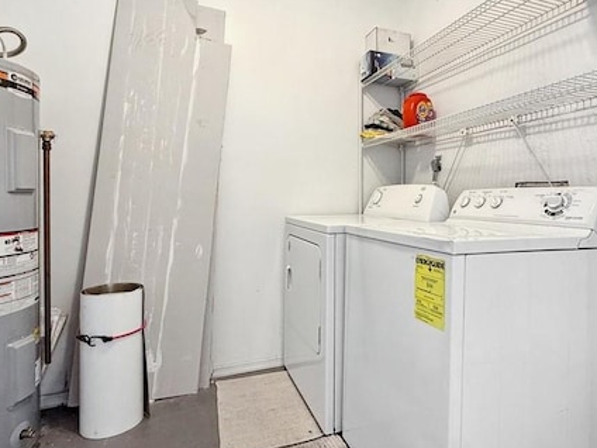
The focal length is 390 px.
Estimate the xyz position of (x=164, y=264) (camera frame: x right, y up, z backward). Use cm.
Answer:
(-71, -22, -222)

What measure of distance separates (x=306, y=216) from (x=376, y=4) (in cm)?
157

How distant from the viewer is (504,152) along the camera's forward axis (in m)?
1.84

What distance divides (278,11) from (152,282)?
1800 millimetres

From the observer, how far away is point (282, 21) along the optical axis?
8.38 ft

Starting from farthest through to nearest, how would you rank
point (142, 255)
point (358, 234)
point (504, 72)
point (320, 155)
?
point (320, 155)
point (142, 255)
point (504, 72)
point (358, 234)

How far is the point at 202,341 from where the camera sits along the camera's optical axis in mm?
2278

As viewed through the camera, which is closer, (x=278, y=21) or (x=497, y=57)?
(x=497, y=57)

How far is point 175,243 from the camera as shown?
7.36 feet

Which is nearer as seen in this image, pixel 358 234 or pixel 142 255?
pixel 358 234

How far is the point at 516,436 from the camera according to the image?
102 centimetres

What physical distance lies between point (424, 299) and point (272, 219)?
1.57 m

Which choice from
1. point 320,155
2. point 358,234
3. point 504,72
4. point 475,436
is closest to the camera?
point 475,436

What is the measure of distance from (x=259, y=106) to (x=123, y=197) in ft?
3.14

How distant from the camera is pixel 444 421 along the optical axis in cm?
98

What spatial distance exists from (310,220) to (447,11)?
4.94 ft

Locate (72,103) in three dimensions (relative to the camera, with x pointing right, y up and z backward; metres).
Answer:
(-1.15, 0.62, -2.23)

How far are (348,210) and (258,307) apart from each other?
2.89 ft

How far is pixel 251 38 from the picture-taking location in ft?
8.19

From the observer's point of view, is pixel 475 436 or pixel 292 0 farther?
pixel 292 0

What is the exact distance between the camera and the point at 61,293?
2223mm

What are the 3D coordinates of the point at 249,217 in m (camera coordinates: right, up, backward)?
(-0.28, 0.04, -2.50)

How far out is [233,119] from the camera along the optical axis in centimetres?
247
